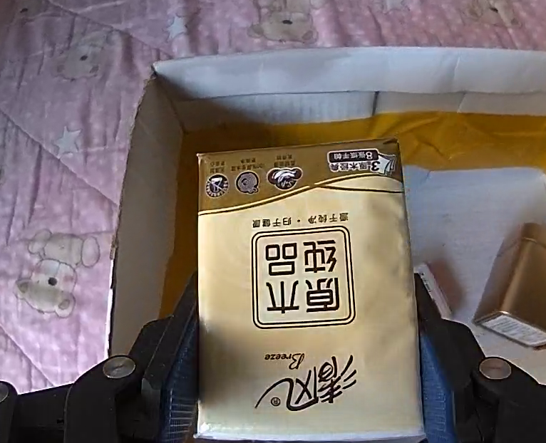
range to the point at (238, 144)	0.212 meters
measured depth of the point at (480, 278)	0.237 meters
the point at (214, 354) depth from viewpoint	0.097 meters
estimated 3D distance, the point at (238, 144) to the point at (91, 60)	0.198 meters
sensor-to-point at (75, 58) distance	0.329 meters
